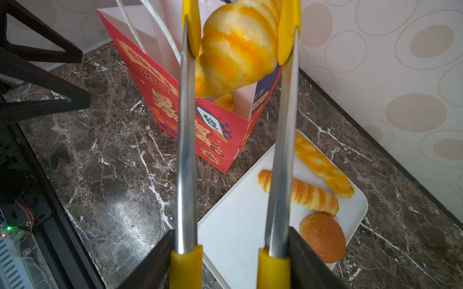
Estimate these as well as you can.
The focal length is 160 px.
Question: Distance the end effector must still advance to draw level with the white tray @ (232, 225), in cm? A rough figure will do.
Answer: The white tray @ (232, 225) is 19 cm ahead.

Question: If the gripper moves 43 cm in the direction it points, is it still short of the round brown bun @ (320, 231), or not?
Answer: no

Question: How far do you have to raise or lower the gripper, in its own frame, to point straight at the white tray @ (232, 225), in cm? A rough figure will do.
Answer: The up/down offset of the white tray @ (232, 225) from the tool axis, in the gripper frame, is 23 cm down.

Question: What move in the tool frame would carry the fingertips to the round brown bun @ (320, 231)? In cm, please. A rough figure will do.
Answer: Move 19 cm right, 23 cm down and 17 cm forward.

